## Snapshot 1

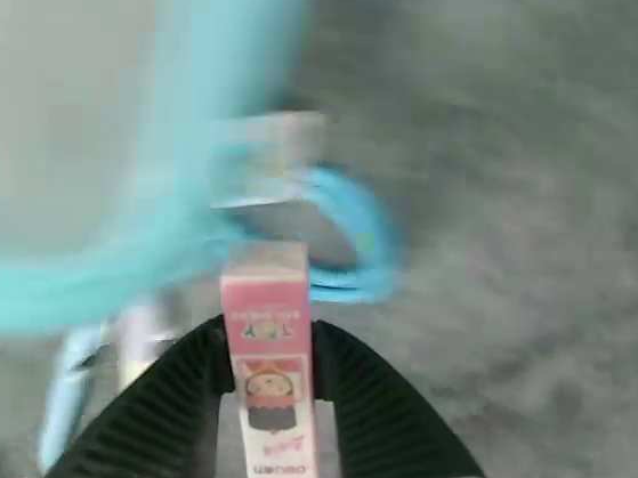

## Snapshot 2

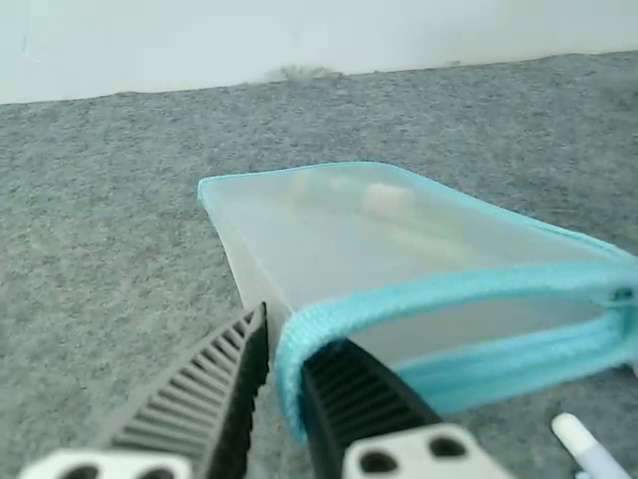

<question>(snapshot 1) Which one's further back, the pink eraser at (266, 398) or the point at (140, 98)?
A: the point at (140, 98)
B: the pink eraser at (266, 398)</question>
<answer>A</answer>
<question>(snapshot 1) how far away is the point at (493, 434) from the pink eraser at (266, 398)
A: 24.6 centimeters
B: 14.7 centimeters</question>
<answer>B</answer>
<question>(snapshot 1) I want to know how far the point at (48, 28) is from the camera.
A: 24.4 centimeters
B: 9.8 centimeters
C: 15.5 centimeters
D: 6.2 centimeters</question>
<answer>C</answer>
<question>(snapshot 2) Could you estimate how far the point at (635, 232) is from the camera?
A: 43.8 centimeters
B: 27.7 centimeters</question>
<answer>B</answer>
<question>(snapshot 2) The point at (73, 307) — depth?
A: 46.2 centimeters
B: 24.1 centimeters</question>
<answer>B</answer>
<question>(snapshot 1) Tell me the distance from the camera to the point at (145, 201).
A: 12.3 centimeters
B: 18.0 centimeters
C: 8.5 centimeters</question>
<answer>B</answer>
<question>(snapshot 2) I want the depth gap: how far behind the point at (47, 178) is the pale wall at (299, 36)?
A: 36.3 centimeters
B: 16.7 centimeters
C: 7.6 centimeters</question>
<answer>C</answer>
